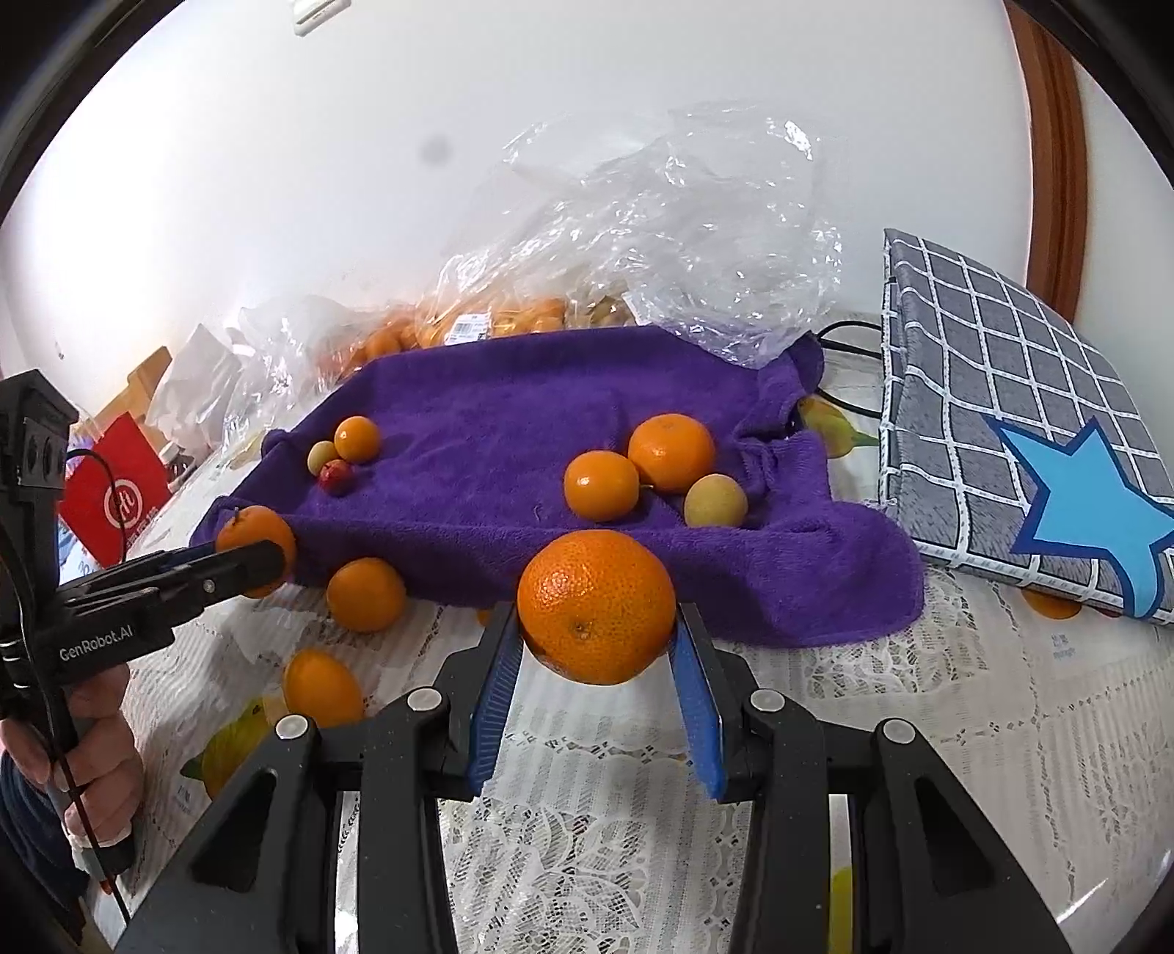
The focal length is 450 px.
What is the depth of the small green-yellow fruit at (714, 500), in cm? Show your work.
Actual span ≈ 2.5 cm
Edges: (684, 501), (746, 500)
Apparent span = √((746 - 684)² + (501 - 500)²) = 62 px
Distance = focal length · actual span / apparent span = 450 · 2.5 / 62 = 18.1 cm
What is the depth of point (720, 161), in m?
0.209
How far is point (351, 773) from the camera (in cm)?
6.3
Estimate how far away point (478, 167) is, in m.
0.381
